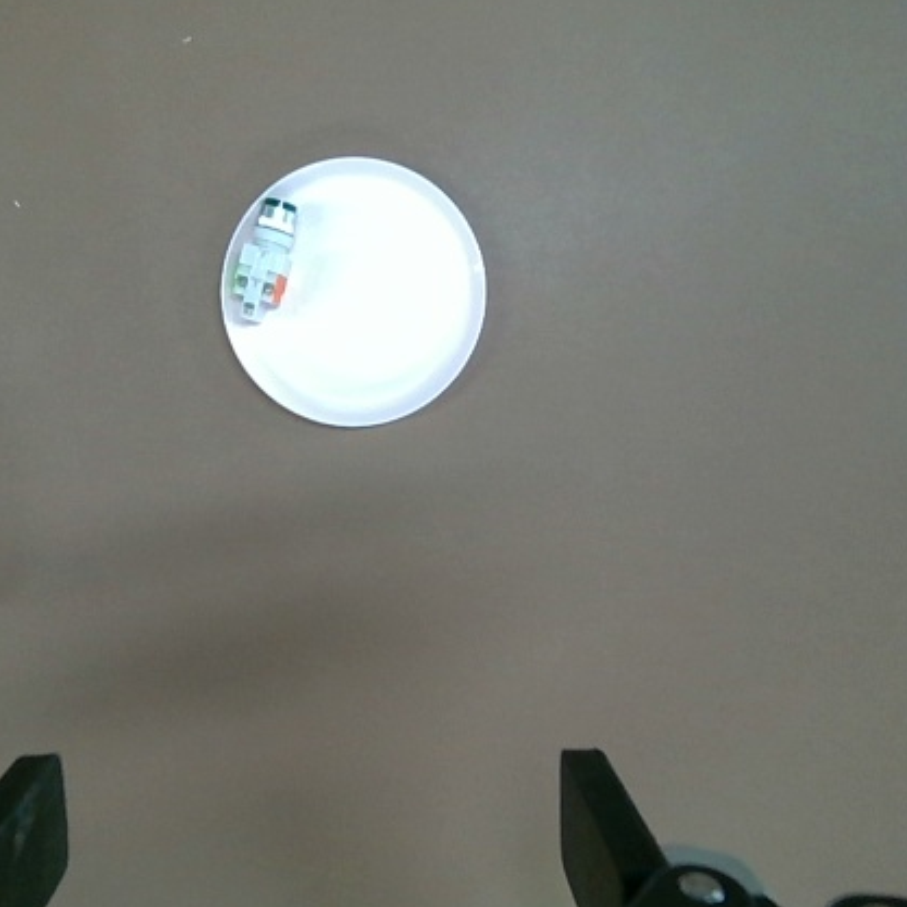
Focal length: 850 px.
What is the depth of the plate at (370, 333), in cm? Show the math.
Real size ~ 18.6 cm
Edge pixels: (259, 385), (447, 197)
Apparent size = sqrt((447 - 259)**2 + (385 - 197)**2) = 266 px
Depth = focal length * real size / apparent size = 850 * 18.6 / 266 = 59.4 cm
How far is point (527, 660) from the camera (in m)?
0.64
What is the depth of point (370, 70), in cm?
58.4
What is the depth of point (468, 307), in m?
0.60
